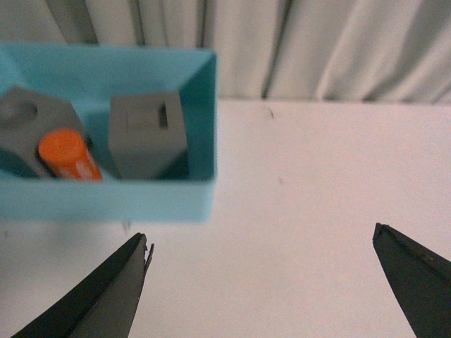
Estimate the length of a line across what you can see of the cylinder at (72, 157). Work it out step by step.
Real span ≈ 4.9 cm
Endpoints: (50, 170), (88, 149)
Span in the image = √((88 - 50)² + (170 - 149)²) = 43 px
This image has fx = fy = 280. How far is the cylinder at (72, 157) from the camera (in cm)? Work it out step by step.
Distance = focal length · real span / span in the image = 280 · 4.9 / 43 = 31.9 cm
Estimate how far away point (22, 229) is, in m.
0.35
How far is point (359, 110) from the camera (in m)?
0.53
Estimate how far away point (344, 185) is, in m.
0.42
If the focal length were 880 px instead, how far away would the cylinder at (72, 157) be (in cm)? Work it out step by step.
Distance = focal length · real span / span in the image = 880 · 4.9 / 43 = 100.3 cm
